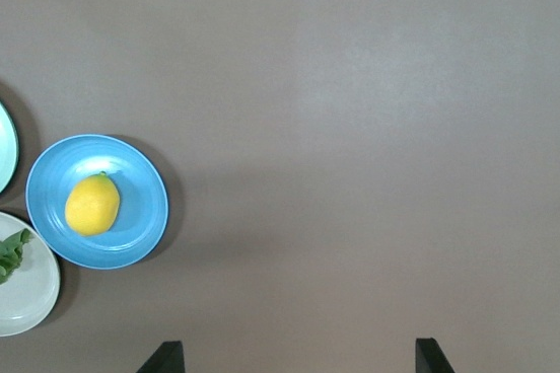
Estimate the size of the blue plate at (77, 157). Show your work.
Physical size ≈ 20.3 cm
Endpoints: (45, 150), (148, 253)
Apparent size = √((148 − 45)² + (253 − 150)²) = 146 px
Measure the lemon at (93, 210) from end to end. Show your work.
Physical size ≈ 7.6 cm
Endpoints: (79, 181), (104, 231)
Apparent size = √((104 − 79)² + (231 − 181)²) = 56 px
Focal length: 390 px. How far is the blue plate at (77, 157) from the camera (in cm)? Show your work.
Depth = focal length × physical size ÷ apparent size = 390 × 20.3 ÷ 146 = 54.2 cm
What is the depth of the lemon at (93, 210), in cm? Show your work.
Depth = focal length × physical size ÷ apparent size = 390 × 7.6 ÷ 56 = 52.9 cm
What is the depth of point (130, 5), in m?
0.540
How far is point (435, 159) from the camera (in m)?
0.595
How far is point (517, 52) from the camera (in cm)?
56.8
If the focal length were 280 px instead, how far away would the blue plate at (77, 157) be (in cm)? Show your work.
Depth = focal length × physical size ÷ apparent size = 280 × 20.3 ÷ 146 = 38.9 cm
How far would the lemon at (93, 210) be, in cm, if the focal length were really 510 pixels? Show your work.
Depth = focal length × physical size ÷ apparent size = 510 × 7.6 ÷ 56 = 69.2 cm
